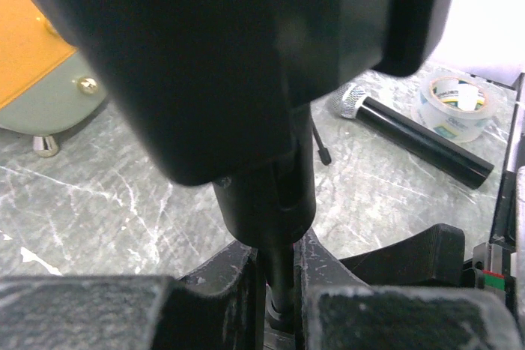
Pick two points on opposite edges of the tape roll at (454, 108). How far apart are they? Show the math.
True size ~ 10.2 cm
Opposite edges: (419, 93), (490, 119)
Apparent size = sqrt((490 - 419)**2 + (119 - 93)**2) = 76 px
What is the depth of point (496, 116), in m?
0.508
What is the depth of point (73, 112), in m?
0.408
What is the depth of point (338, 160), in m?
0.431
